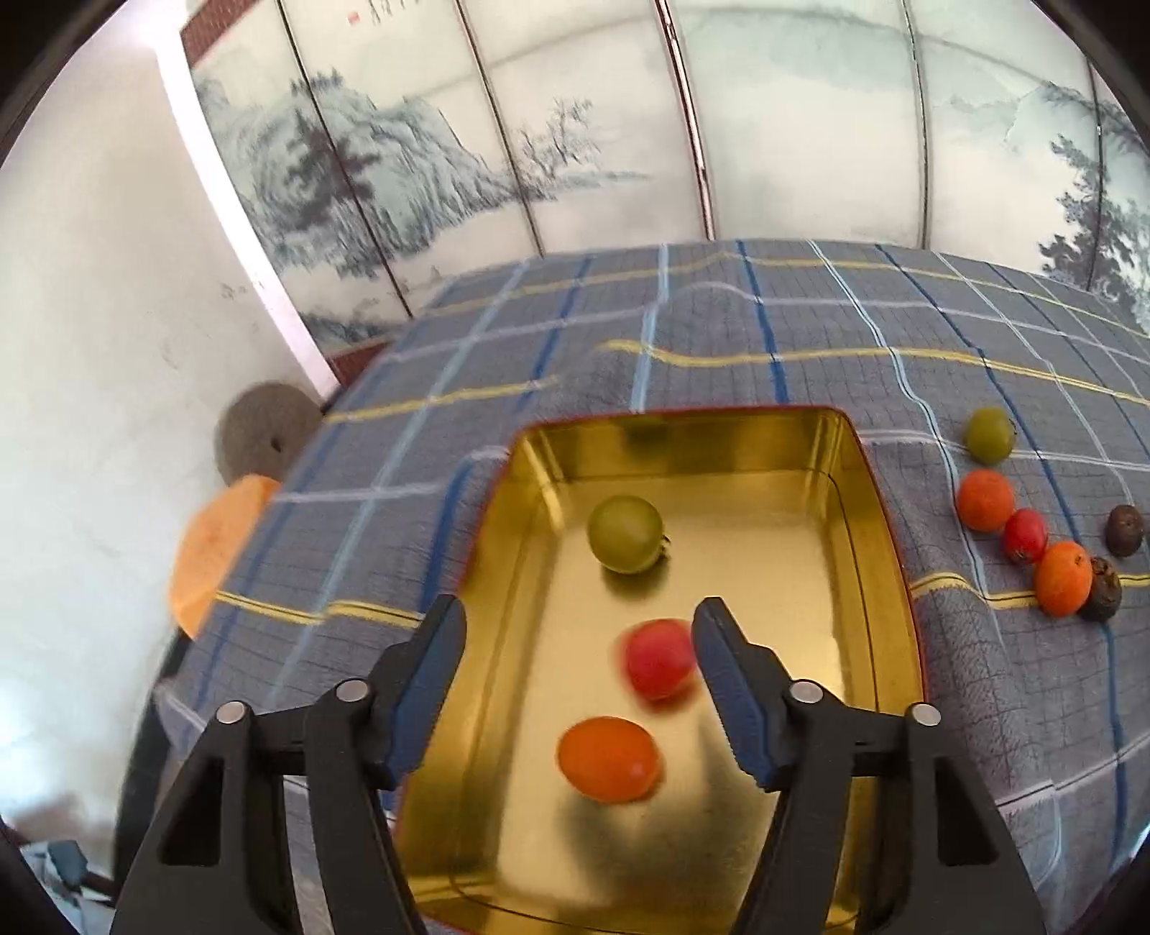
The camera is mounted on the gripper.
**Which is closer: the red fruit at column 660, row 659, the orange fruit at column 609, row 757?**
The orange fruit.

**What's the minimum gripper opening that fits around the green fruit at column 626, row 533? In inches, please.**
Around 1.4 inches.

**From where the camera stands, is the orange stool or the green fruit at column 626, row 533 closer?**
The green fruit.

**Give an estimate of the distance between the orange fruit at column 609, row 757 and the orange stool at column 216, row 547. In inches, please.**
Around 32.1 inches.

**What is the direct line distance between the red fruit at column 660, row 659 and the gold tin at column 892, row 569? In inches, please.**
Around 3.9 inches.

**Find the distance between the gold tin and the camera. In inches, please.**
Around 5.4 inches.

